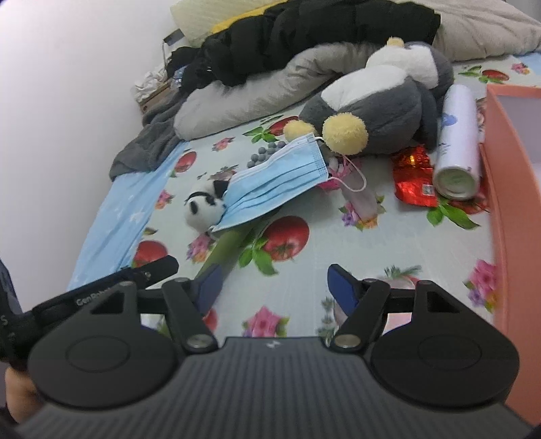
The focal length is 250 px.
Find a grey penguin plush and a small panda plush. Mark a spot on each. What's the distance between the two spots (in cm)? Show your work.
Grey penguin plush: pixel (385, 104), depth ~ 25.3 cm
Small panda plush: pixel (205, 208), depth ~ 35.8 cm
Difference across the image ~ 25.9 cm
Depth difference = 35.8 - 25.3 = 10.5 cm
Straight-line distance = sqrt(difference across the image**2 + depth difference**2) = sqrt(25.9**2 + 10.5**2) = 27.9 cm
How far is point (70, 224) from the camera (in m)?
1.033
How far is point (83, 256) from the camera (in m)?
0.589
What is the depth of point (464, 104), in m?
0.258
